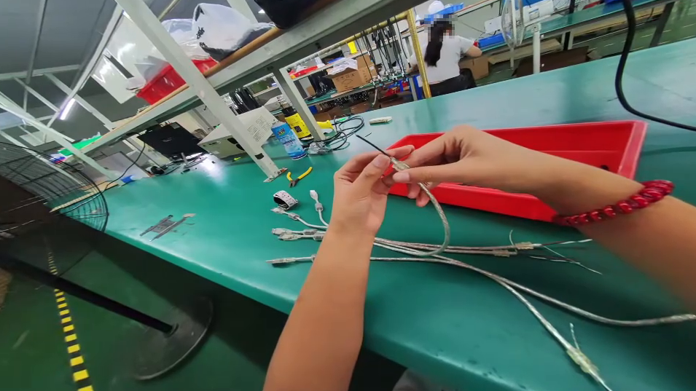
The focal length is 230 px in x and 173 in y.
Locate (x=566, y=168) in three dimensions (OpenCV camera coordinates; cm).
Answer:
(15.1, -2.6, 17.0)

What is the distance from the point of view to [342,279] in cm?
23.9

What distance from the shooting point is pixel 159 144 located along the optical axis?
5.911 ft

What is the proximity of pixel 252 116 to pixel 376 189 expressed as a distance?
1369 millimetres

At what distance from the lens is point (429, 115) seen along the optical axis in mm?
1260

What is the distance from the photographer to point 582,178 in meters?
0.165

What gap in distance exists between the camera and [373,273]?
326 mm

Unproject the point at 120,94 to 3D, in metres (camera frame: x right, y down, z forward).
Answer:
(-1.362, -0.801, 1.193)

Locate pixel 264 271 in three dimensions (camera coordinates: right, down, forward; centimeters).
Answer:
(-14.5, 17.3, 39.6)

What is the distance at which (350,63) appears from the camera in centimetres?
271.6

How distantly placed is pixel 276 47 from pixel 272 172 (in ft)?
1.554

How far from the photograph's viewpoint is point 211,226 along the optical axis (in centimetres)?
60.2

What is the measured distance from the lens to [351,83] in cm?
289.5

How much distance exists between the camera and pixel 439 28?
1935mm

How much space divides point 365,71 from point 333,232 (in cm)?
344.0
